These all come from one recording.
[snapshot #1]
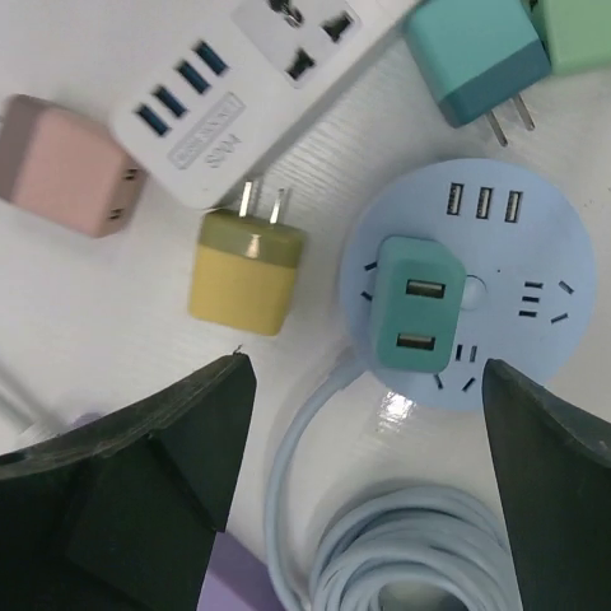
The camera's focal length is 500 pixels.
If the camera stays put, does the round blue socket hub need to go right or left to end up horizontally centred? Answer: left
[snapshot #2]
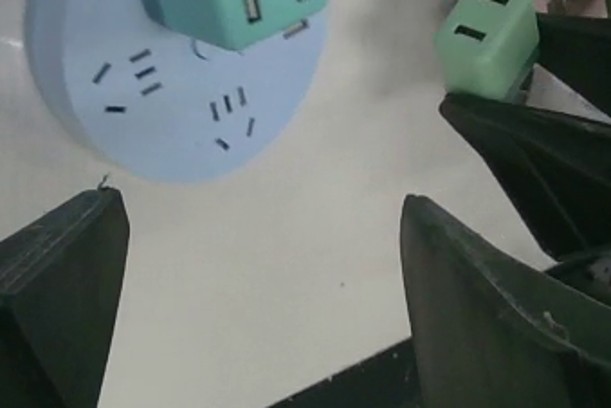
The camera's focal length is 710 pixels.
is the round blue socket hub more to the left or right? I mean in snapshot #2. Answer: left
